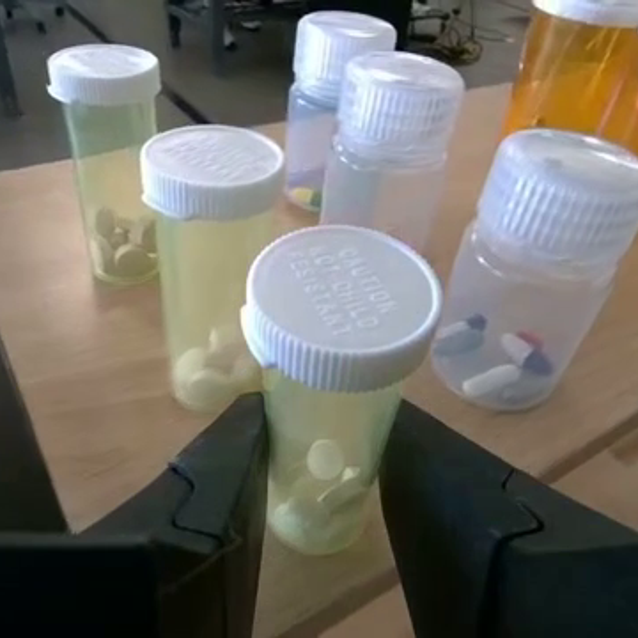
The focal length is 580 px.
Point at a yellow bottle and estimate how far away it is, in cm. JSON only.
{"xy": [583, 36], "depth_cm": 22.2}
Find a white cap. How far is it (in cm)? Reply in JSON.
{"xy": [339, 316], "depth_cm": 6.8}
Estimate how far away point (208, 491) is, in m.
0.07
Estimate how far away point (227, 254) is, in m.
0.11
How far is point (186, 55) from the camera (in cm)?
330.8
